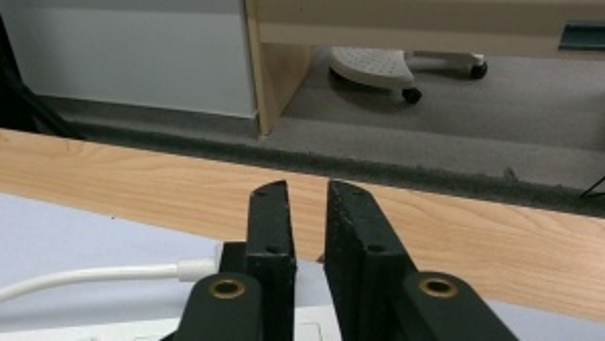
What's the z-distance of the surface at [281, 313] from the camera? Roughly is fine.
8 cm
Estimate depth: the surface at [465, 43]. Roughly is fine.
122 cm
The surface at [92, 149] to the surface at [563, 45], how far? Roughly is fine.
117 cm
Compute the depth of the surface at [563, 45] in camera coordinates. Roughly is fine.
115 cm
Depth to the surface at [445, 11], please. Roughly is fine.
118 cm
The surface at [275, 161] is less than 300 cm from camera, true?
yep
